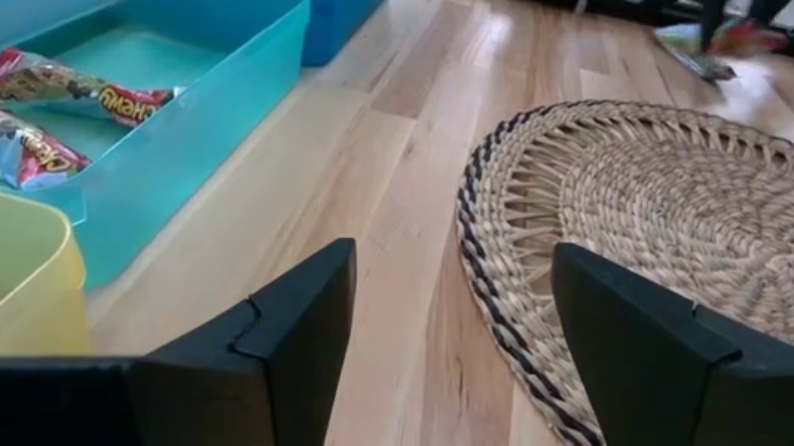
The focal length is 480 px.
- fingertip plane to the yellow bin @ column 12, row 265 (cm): 5.6
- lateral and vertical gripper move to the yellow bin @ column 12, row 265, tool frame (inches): left by 6.3, down by 1.3
